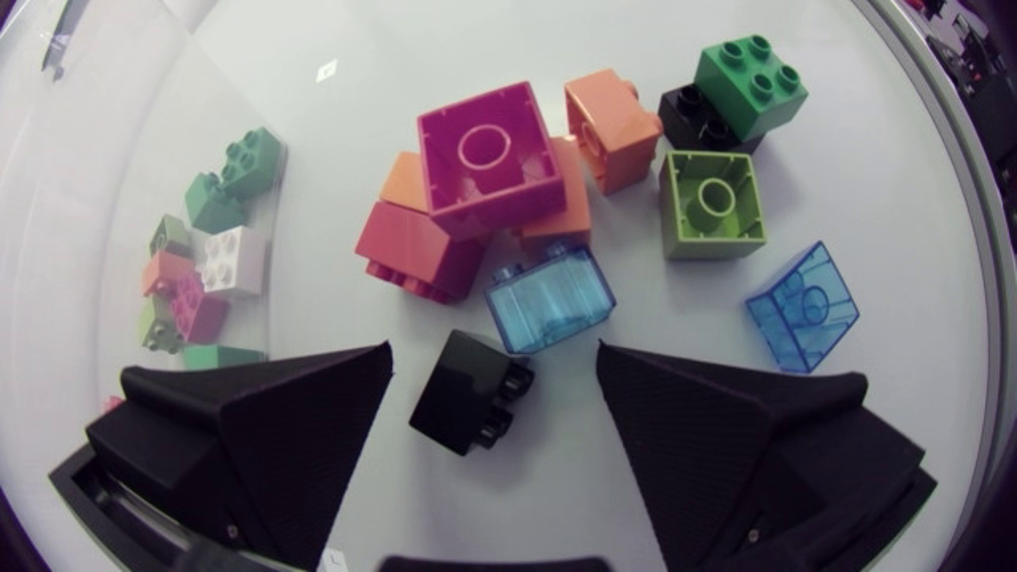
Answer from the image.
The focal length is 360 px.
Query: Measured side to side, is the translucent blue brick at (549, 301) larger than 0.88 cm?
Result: Yes
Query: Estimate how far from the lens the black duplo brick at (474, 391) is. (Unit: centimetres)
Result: It's roughly 9.1 cm from the lens.
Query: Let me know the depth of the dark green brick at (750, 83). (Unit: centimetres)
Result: About 8.3 cm.
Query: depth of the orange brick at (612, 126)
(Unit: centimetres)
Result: I'd estimate 10.1 cm.
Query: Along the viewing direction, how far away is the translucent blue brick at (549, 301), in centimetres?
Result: I'd estimate 9.5 cm.
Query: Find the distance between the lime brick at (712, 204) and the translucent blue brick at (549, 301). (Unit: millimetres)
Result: The distance is about 68 mm.
